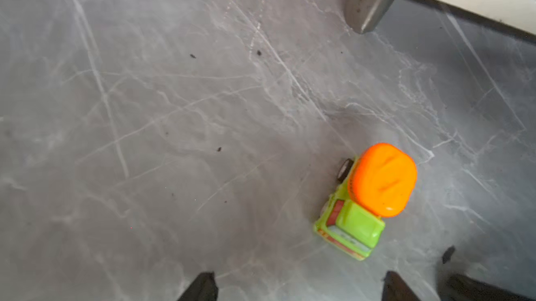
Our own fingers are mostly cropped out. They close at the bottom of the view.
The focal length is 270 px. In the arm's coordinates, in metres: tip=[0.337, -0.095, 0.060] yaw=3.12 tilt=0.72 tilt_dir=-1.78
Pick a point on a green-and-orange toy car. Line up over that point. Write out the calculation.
Green-and-orange toy car: at (377, 178)
Spot straight below the gripper: (281, 261)
Gap right in the image ≈ 0.039 m
Gap up in the image ≈ 0.036 m
Image right, in the arm's axes = (cos(yaw), sin(yaw)) = (cos(3.12), sin(3.12)) = (-1.000, 0.022)
Image up, in the arm's axes = (-sin(yaw), cos(yaw)) = (-0.022, -1.000)
Move = gap right × image right + gap up × image up = 0.039 × (-1.000, 0.022) + 0.036 × (-0.022, -1.000) = (-0.040, -0.035) m
Goal = tip + move = (0.337, -0.095) + (-0.040, -0.035) = (0.297, -0.130) m
Distance to move = √((-0.040)² + (-0.035)²) = 0.053 m
Lined up already (within 0.02 m)? 0.053 ≥ 0.02, so no
